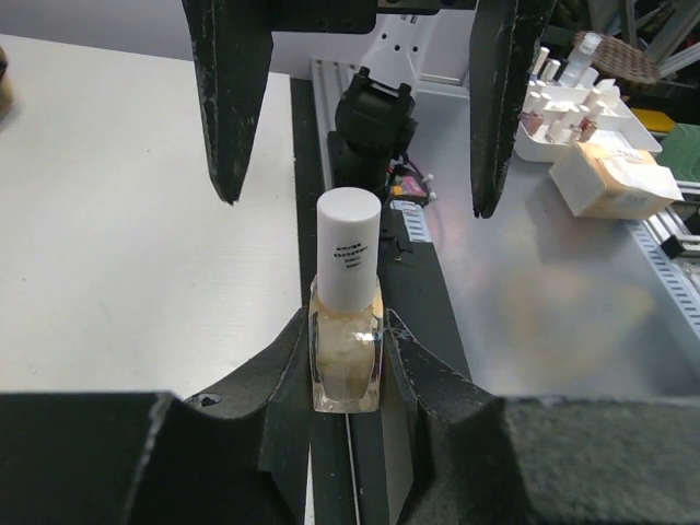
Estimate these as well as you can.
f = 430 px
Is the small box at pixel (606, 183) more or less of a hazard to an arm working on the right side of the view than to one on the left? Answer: more
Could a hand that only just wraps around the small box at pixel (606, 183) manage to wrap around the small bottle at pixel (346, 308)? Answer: yes
